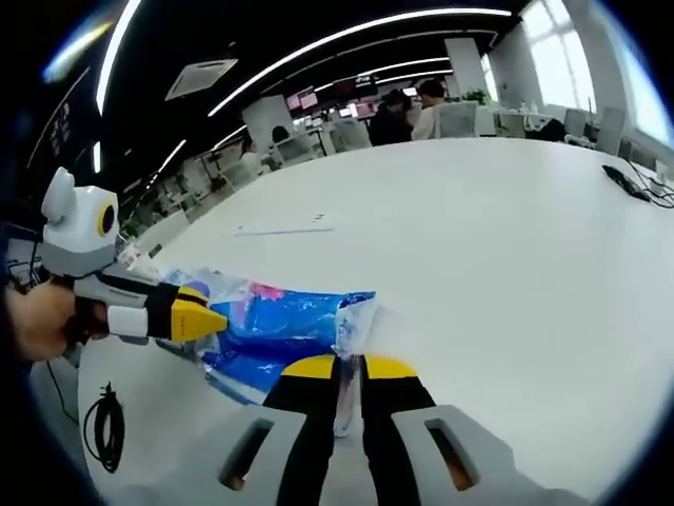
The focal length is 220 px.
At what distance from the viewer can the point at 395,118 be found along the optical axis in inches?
62.32

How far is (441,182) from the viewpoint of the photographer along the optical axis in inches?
12.61

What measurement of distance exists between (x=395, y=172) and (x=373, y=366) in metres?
0.409

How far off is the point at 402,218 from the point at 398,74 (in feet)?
19.536

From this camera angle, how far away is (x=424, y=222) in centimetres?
23.8

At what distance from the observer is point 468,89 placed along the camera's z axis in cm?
337.6

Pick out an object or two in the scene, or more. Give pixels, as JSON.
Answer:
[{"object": "black cable coil", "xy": [100, 438]}]

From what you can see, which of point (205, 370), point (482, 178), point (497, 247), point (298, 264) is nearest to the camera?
point (205, 370)

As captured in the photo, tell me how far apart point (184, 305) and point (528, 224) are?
32.5cm

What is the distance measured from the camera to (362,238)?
24.9 centimetres

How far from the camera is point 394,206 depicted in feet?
0.966

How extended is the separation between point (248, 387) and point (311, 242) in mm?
188

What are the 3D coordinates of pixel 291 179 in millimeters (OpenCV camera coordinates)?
(-181, -252, 679)

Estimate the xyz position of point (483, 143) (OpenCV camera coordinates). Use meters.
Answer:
(0.396, -0.327, 0.491)

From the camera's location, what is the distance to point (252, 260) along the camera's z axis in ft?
0.944

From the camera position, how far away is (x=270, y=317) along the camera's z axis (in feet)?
0.511

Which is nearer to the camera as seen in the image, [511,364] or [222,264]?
[511,364]

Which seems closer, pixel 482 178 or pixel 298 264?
pixel 298 264
